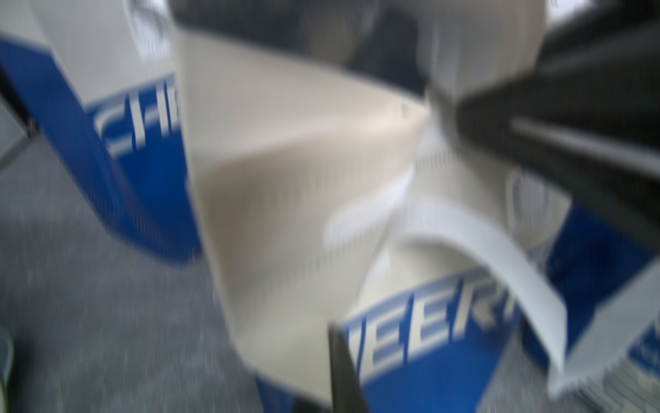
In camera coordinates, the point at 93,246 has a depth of 0.275 metres.
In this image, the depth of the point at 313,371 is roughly 0.069 metres.
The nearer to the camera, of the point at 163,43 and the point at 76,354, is the point at 163,43.
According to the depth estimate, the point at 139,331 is 0.229 metres from the camera.
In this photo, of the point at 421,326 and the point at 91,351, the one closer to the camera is the point at 421,326.
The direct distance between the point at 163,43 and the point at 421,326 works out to 0.229 metres.
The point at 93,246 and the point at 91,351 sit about 0.120 metres from each other.
